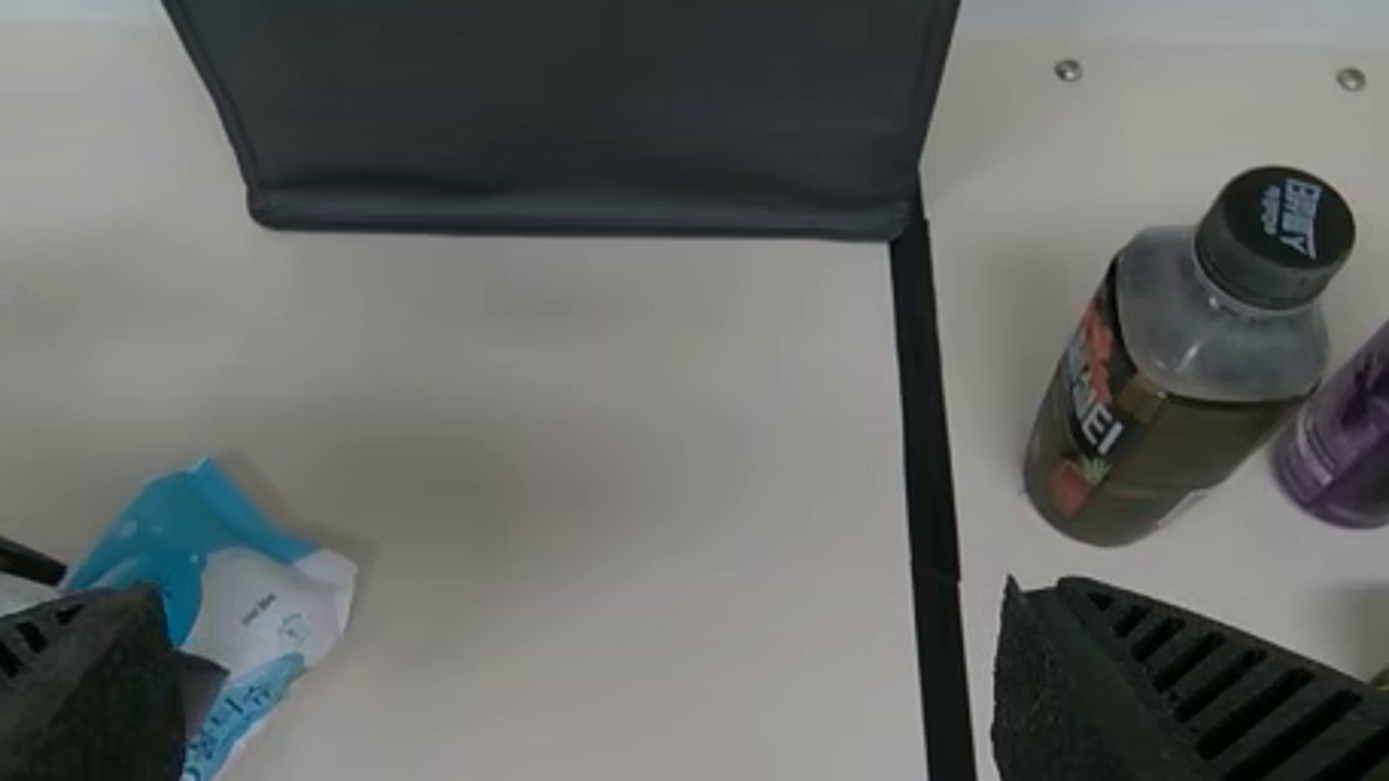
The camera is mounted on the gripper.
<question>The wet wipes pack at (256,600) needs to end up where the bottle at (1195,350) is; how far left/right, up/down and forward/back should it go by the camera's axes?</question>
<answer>Right: 30.6cm, up: 8.0cm, back: 4.3cm.</answer>
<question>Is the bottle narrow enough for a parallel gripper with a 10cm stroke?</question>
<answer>Yes.</answer>
